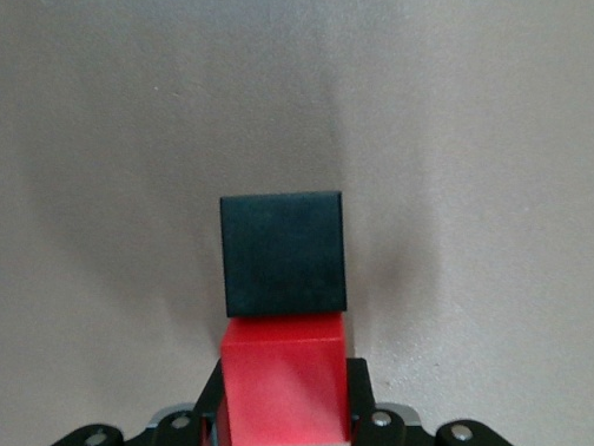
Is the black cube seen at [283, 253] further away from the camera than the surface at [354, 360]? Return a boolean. false
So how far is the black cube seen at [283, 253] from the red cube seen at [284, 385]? 3.6 cm
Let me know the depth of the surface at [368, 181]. 15.6 cm
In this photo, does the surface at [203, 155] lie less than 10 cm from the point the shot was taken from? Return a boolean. false
